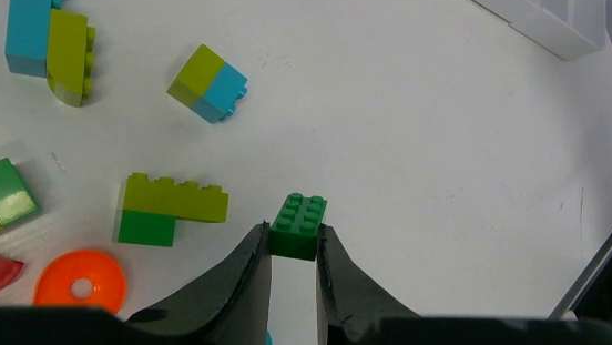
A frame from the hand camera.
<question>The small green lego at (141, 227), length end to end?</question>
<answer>3.1 cm</answer>
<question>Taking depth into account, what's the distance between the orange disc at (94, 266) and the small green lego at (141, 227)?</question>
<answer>3.5 cm</answer>
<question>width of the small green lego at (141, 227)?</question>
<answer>1.8 cm</answer>
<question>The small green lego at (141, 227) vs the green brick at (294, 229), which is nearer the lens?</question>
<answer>the green brick</answer>
